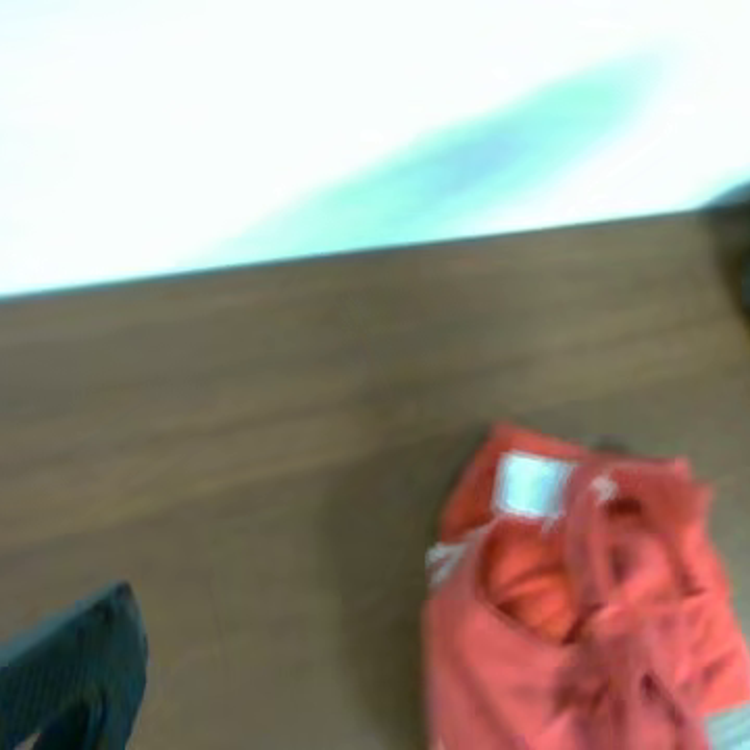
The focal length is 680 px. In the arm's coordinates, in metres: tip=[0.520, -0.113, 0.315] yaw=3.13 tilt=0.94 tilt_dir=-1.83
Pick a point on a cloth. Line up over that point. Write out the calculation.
Cloth: pixel (588, 655)
Going straight down, the gripper lands at: (285, 675)
Gap right in the picture ≈ 0.153 m
Gap up in the picture ≈ 0.011 m
Picture right, in the arm's axes = (cos(yaw), sin(yaw)) = (cos(3.13), sin(3.13)) = (-1.000, 0.012)
Picture up, in the arm's axes = (-sin(yaw), cos(yaw)) = (-0.012, -1.000)
Move = gap right * picture right + gap up * picture up = 0.153 * (-1.000, 0.012) + 0.011 * (-0.012, -1.000) = (-0.153, -0.009) m
Target = tip + move = (0.520, -0.113) + (-0.153, -0.009) = (0.367, -0.122) m
Distance to move = sqrt((-0.153)^2 + (-0.009)^2) = 0.153 m
Lined up before the move (within 0.02 m)? 0.153 >= 0.02, so no
